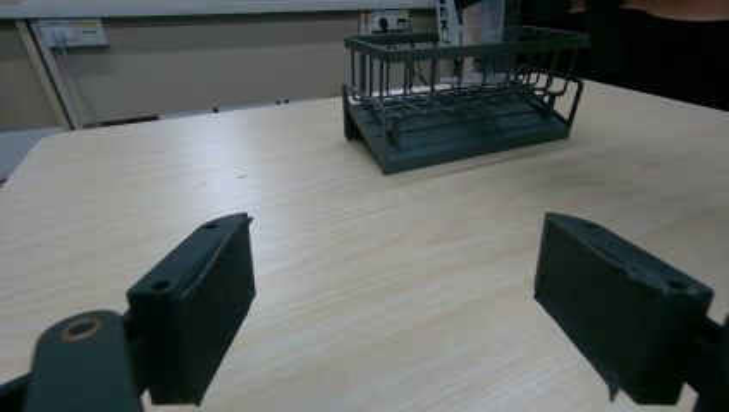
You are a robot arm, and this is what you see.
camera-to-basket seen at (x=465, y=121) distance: 40.0 cm
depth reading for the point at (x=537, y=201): 31.1 cm
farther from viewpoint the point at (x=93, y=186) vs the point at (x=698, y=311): the point at (x=93, y=186)
